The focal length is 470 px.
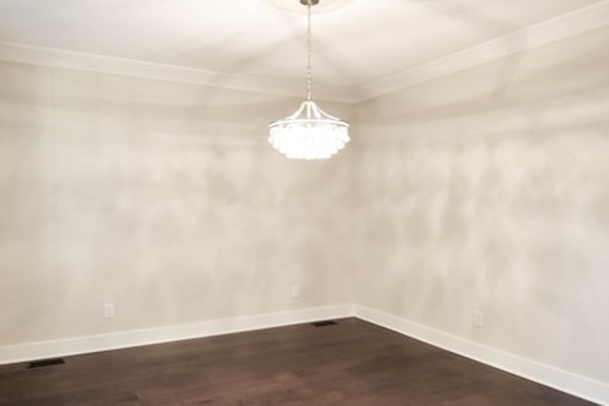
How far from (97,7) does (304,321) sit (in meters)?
3.57

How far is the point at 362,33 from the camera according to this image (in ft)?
11.6

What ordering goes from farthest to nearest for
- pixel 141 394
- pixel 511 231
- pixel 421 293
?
pixel 421 293
pixel 511 231
pixel 141 394

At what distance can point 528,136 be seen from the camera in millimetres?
3614

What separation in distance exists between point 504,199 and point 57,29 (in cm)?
360

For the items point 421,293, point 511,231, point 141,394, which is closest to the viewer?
point 141,394

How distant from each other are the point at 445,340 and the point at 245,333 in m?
1.91

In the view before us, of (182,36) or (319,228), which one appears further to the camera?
(319,228)

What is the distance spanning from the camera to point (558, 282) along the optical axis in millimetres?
3392

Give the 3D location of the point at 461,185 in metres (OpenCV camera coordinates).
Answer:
(1.35, -0.14, 4.15)

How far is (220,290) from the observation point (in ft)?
15.2

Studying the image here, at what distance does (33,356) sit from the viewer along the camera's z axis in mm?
3747

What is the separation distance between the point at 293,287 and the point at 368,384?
180 cm

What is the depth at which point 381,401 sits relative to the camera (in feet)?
10.2

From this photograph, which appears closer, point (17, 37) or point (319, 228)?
point (17, 37)

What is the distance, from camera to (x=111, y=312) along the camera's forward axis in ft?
13.4

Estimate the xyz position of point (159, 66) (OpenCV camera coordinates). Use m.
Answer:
(-1.32, -1.23, 4.24)

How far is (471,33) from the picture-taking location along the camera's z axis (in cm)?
360

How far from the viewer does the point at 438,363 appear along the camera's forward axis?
3.88 metres

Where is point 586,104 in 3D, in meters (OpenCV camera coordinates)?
(1.87, -0.65, 3.27)

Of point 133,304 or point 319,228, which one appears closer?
point 133,304

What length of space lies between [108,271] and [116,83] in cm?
168

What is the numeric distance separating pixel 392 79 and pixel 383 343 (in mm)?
2589
